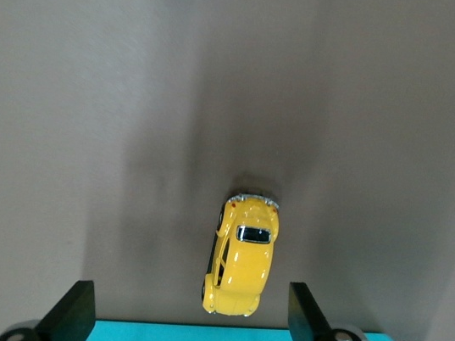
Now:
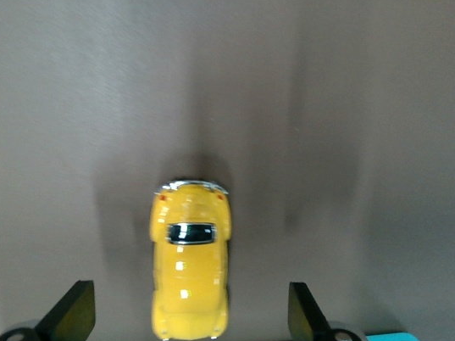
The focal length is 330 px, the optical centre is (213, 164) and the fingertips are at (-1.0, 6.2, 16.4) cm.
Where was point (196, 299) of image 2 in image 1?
[243, 285]
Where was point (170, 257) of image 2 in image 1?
[234, 250]
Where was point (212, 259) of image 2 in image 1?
[263, 257]
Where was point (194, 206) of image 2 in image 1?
[256, 215]
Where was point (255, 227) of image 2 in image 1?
[291, 236]
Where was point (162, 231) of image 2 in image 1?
[230, 229]
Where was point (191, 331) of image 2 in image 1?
[233, 308]
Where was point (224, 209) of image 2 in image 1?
[276, 219]
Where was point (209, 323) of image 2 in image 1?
[247, 304]
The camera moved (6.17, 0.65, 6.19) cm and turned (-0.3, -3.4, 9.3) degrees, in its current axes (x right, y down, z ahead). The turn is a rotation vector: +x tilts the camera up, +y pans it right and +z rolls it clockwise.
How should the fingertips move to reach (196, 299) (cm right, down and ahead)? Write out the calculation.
In image 1: (243, 285)
Lens distortion: small
Without the rotation = (243, 285) rotated by (0.3, 3.4, -9.3) degrees = (282, 276)
Disparity in x = 282 - 196 = 86 px
Pixels from centre = 282 - 213 = 69 px
Depth = (focal length * move right - pixels from centre * move ahead) / disparity = (330 * 6.17 - 69 * 6.19) / 86 = (2036.1 - 427.11) / 86 = 1608.99 / 86 = 18.7 cm
Right of the camera ~ -1.0 cm
Down from the camera ~ 7.8 cm
Offset = (right, down, depth) - fingertips = (-1.0, 7.8, 18.7) - (-1.0, 6.2, 16.4) = (0.0, 1.6, 2.3) cm
Is that point where the fingertips would close? no
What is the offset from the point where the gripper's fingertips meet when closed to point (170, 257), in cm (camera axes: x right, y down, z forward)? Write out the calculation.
In image 1: (234, 250)
Lens distortion: small
Without the rotation = (234, 250) rotated by (0.3, 3.4, -9.3) degrees = (267, 243)
Disparity in x = 267 - 170 = 97 px
Pixels from centre = 267 - 213 = 54 px
Depth = (focal length * move right - pixels from centre * move ahead) / disparity = (330 * 6.17 - 54 * 6.19) / 97 = (2036.1 - 334.26) / 97 = 1701.84 / 97 = 17.5 cm
Right of the camera = (x - centre x) * depth / focal length = (170 - 213) * 17.5 / 330 = -2.3 cm
Down from the camera = (y - centre y) * depth / focal length = (257 - 164) * 17.5 / 330 = 4.9 cm
Offset = (right, down, depth) - fingertips = (-2.3, 4.9, 17.5) - (-1.0, 6.2, 16.4) = (-1.3, -1.3, 1.1) cm
Is that point where the fingertips would close? maybe
